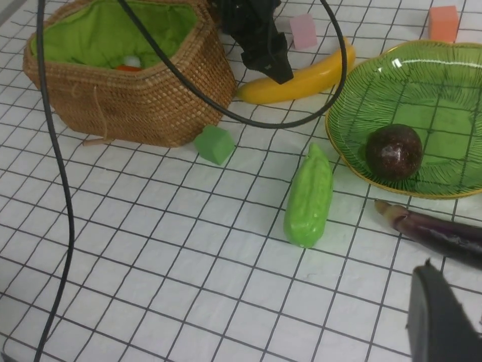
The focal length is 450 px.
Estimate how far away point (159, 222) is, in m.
0.568
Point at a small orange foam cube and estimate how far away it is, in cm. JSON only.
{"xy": [438, 28], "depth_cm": 63.1}
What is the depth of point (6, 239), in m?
0.605
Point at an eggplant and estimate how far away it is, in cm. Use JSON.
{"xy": [475, 245], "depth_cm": 43.7}
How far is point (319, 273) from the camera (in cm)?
48.7
